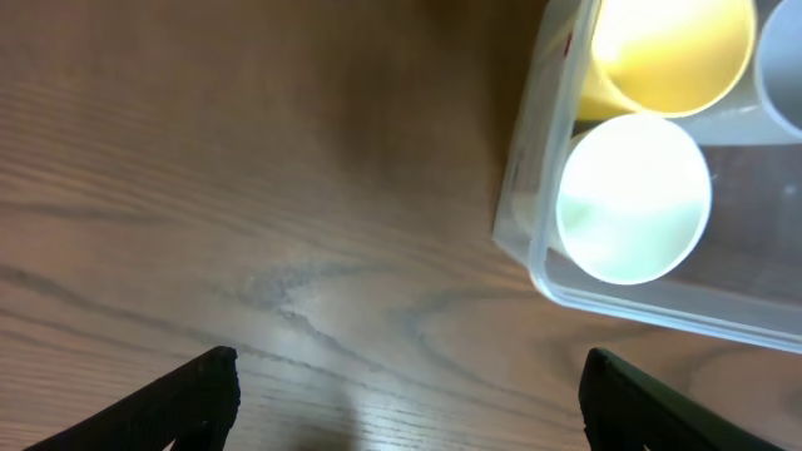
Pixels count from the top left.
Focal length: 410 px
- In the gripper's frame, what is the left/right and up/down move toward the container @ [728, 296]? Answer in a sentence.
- Move 23.6 cm right and 10.1 cm down.
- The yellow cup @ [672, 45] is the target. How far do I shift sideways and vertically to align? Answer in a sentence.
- Adjust 14.5 cm right and 6.6 cm up.
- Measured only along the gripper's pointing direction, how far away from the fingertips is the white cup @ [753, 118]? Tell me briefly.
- About 14.7 cm.
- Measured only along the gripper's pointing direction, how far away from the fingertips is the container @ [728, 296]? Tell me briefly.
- 17.3 cm ahead.
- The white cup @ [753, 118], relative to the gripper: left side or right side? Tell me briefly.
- From what I can see, right.
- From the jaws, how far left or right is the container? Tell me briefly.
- Approximately 23.6 cm right.
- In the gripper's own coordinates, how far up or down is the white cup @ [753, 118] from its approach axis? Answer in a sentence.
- Moving 3.2 cm up aligns it.
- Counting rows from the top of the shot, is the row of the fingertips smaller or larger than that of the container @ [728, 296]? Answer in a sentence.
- The row number is larger for the fingertips.
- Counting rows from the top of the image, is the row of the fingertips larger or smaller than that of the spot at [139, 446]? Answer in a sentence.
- The row number is smaller for the fingertips.
